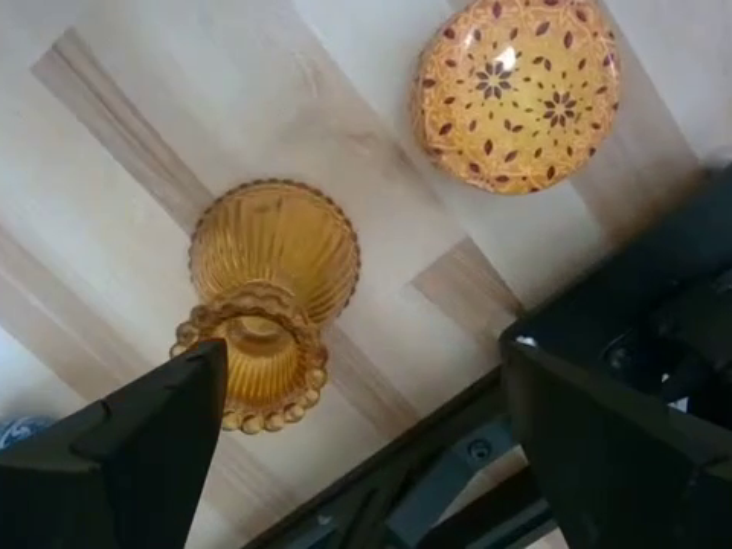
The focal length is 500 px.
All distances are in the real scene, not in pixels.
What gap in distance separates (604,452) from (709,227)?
152mm

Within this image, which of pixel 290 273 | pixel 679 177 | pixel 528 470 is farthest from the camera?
pixel 528 470

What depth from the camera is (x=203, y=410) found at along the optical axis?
0.286 ft

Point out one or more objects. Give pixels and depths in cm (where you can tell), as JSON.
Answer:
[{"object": "amber glass holder", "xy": [267, 298]}, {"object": "orange holder", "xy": [275, 252], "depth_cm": 16.1}]

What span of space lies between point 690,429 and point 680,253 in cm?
14.5

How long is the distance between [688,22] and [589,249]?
0.09 m

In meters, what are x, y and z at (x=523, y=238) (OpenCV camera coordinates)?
(0.066, -0.015, 0.215)

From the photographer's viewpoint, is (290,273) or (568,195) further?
(568,195)

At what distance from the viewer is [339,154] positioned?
0.20m

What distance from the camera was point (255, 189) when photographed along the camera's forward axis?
181 mm

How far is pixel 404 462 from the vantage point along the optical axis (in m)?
0.22

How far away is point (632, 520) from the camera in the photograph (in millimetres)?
72

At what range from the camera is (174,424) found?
75 millimetres

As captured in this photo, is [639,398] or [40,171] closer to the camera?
[639,398]

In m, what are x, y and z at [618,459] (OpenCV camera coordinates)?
(0.036, 0.027, 0.074)

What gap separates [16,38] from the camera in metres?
0.17

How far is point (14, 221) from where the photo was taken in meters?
0.19

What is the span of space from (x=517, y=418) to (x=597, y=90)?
110 mm
